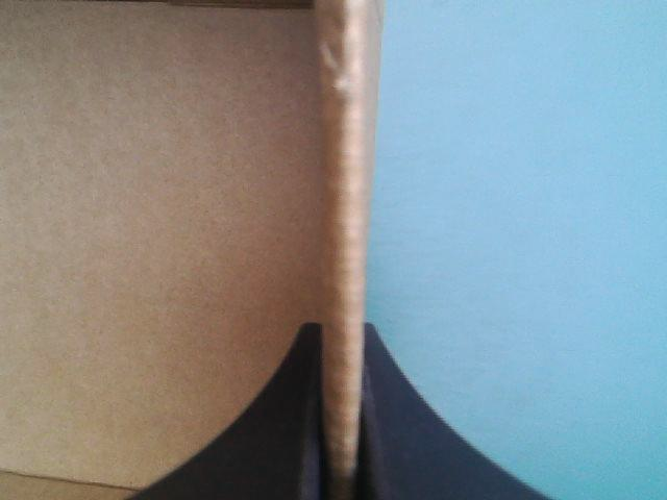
Q: How far into the scene is the spot at (486, 158), counting from the camera (centimetres)?
A: The depth of the spot at (486, 158) is 30.0 centimeters.
Q: Depth-wise, which is further back, the spot at (396, 469) or the spot at (640, 173)?
A: Between the spot at (640, 173) and the spot at (396, 469), the one that lies farther from the camera is the spot at (640, 173).
Q: Guess how far the spot at (518, 458) is from the lens. Give it in centimetres.
A: The distance between the lens and the spot at (518, 458) is 29.3 centimeters.
Q: In this photo, does the spot at (516, 81) lie less than 40 centimeters from the point the shot was taken from? (yes/no)
A: yes
Q: Guess how far the spot at (420, 184) is from the lens. Give it in centimetres.
A: The depth at the spot at (420, 184) is 29.8 centimeters.
Q: How far off is the spot at (552, 151) from whoever took this picture (centimetres)?
A: The distance from the camera to the spot at (552, 151) comes out to 30.1 centimeters.
